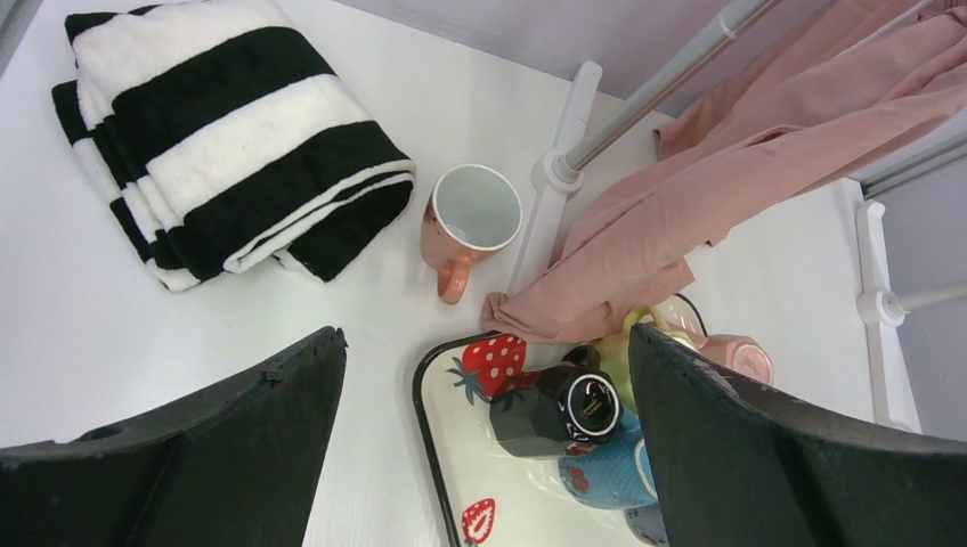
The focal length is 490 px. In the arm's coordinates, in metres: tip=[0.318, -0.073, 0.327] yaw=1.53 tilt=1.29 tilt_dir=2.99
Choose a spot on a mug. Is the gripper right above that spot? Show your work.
Mug: pixel (474, 211)
Where the gripper would land: (358, 427)
Error right in the image ≈ 0.084 m
Error up in the image ≈ 0.198 m
Image right, in the arm's axes = (cos(yaw), sin(yaw)) = (cos(1.53), sin(1.53)) = (0.041, 0.999)
Image up, in the arm's axes = (-sin(yaw), cos(yaw)) = (-0.999, 0.041)
Move = error right × image right + error up × image up = 0.084 × (0.041, 0.999) + 0.198 × (-0.999, 0.041) = (-0.194, 0.092) m
Target = tip + move = (0.318, -0.073) + (-0.194, 0.092) = (0.124, 0.019) m
Length of the move = √((-0.194)² + 0.092²) = 0.215 m
Lined up (within 0.02 m)? 0.215 ≥ 0.02, so no
